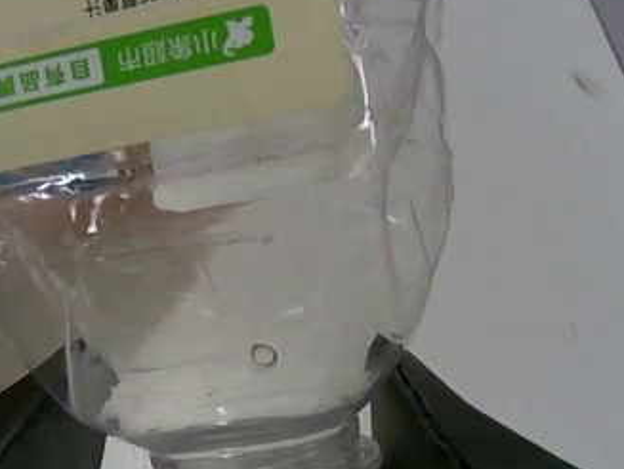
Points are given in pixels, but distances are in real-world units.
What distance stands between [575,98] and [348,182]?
0.672 m

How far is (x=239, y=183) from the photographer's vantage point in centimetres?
9.0

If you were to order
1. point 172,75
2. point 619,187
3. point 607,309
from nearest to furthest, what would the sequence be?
1. point 172,75
2. point 607,309
3. point 619,187

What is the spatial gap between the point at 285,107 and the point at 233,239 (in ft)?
0.057

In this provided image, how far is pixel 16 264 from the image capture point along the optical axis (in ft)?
0.308

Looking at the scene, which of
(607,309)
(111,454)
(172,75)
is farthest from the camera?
(607,309)

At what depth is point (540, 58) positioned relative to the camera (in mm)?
720

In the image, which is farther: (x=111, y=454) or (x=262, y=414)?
(x=111, y=454)

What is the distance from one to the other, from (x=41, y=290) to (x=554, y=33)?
73.4 cm

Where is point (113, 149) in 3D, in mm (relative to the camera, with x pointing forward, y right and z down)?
(88, -24, -10)

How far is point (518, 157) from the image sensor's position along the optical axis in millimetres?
648

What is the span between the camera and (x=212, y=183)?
90 millimetres

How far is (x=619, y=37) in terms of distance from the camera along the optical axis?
75.9cm

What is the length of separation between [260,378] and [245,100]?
0.037 meters

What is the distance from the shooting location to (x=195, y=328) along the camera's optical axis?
97 mm

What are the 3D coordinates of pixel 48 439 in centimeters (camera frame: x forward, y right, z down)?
(10.5, -3.8, 3.0)

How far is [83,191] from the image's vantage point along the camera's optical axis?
9.0 centimetres

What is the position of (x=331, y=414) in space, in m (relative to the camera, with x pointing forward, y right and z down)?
(0.104, 0.003, 0.025)

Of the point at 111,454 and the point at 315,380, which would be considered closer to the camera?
the point at 315,380

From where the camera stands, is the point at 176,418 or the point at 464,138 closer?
the point at 176,418

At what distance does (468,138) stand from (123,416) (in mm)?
571

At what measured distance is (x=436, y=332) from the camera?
21.05 inches

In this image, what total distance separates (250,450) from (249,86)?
0.049 m
